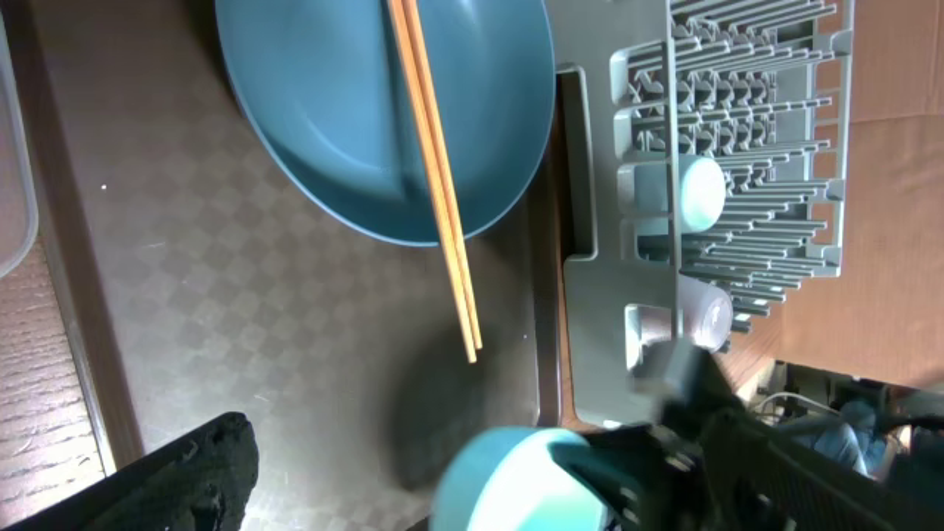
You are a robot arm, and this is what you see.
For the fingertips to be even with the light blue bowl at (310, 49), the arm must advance 20.6 centimeters.
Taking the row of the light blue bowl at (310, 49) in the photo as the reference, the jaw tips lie below it.
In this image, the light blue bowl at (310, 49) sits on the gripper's left.
